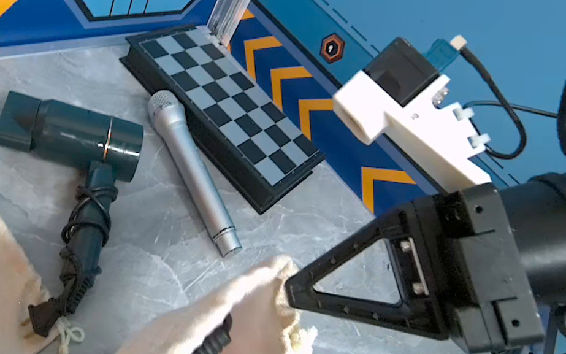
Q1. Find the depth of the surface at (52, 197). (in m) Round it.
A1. 0.41 metres

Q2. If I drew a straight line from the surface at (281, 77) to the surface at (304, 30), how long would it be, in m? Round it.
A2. 0.09 metres

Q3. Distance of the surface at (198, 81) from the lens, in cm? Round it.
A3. 62 centimetres

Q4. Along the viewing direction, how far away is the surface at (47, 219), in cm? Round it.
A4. 39 centimetres

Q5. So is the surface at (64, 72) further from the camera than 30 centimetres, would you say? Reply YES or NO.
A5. YES

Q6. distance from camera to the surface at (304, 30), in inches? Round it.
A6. 31 inches

